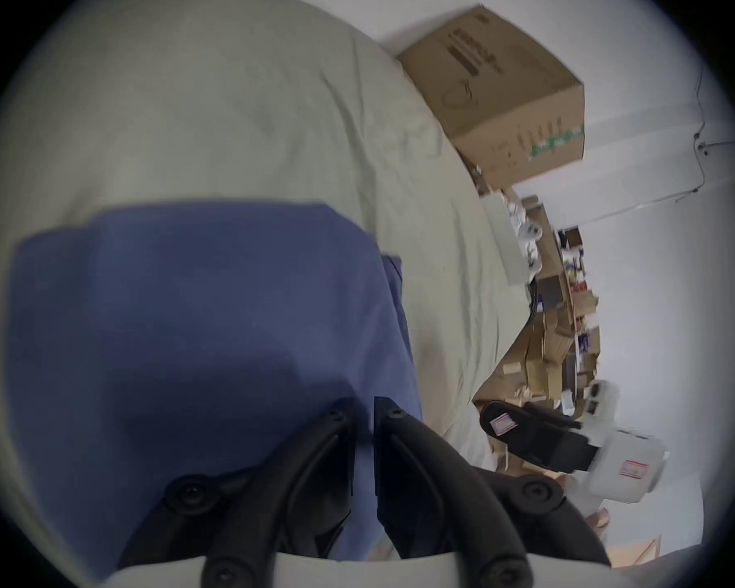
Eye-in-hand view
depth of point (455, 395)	24.6 cm
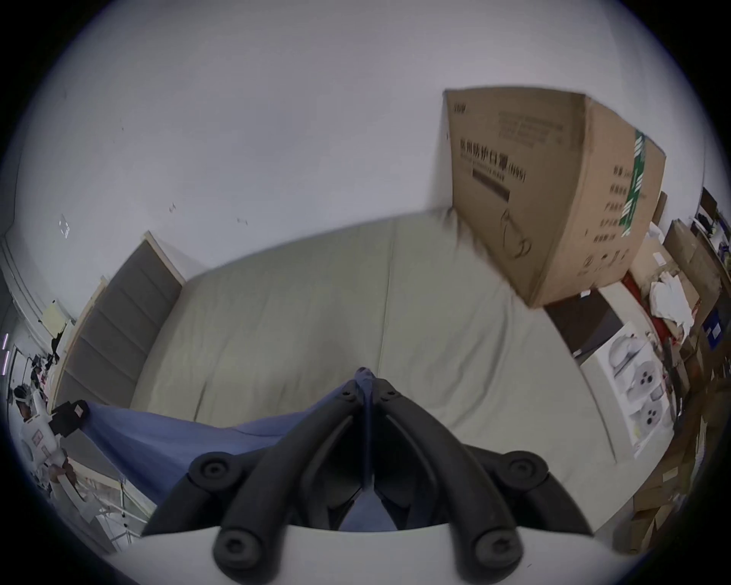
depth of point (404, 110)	58.5 cm
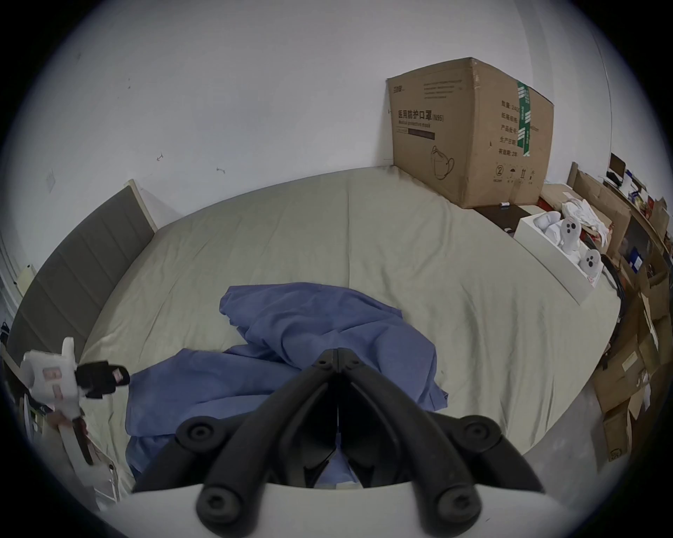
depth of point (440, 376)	22.5 cm
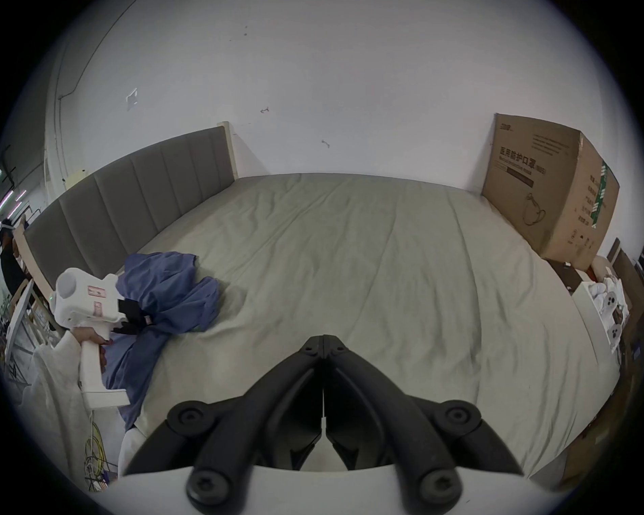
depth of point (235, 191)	86.3 cm
